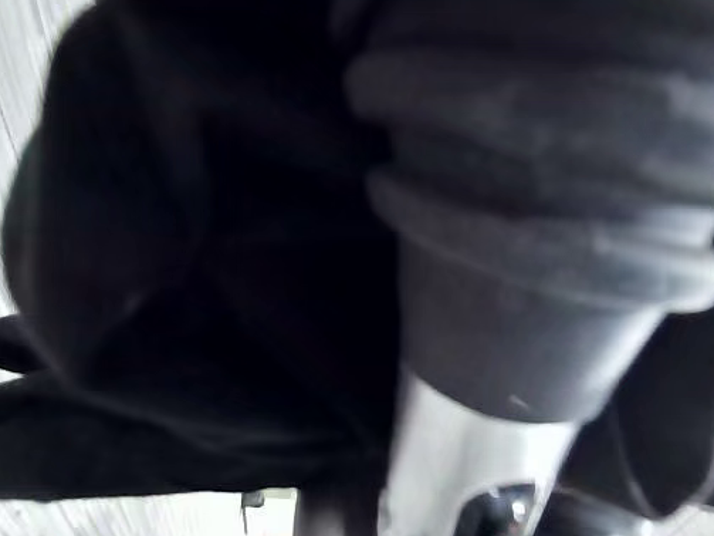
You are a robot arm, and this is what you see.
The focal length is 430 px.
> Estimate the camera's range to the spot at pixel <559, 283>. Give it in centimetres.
Roughly 6.6 cm.
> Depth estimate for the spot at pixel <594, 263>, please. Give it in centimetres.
Roughly 6.4 cm.
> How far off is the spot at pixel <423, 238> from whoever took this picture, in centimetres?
Roughly 6.9 cm.
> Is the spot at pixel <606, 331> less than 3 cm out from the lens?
No.
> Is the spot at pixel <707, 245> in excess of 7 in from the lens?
No.
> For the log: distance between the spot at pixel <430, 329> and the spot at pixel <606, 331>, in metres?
Roughly 0.030 m.
